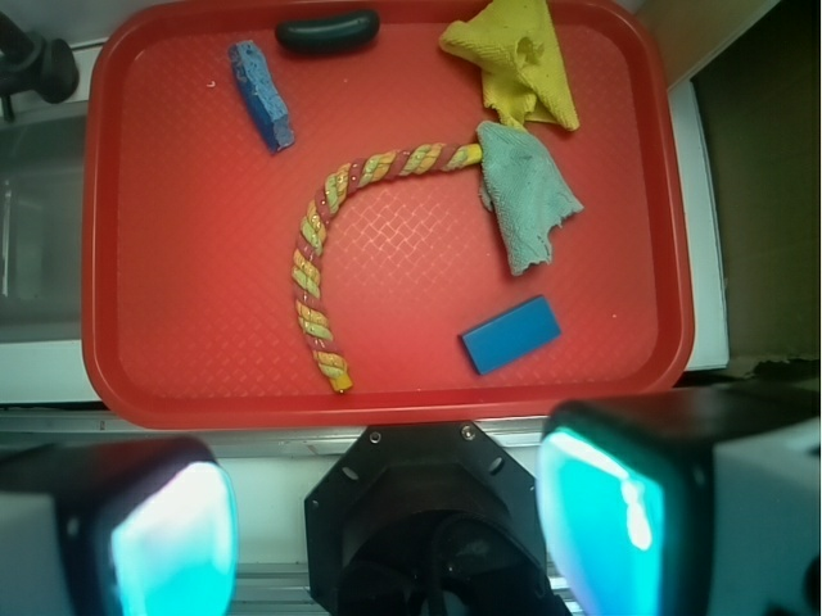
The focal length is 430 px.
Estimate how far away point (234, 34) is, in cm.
29.8
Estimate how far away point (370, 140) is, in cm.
29.7
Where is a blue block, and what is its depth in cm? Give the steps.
Location: (513, 333)
Endpoints: (469, 356), (554, 313)
Size in the image = √((554 - 469)² + (356 - 313)²) = 95 px
True size ≈ 6.3 cm
Depth = focal length × true size / size in the image = 430 × 6.3 / 95 = 28.5 cm
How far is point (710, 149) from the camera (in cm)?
30.4
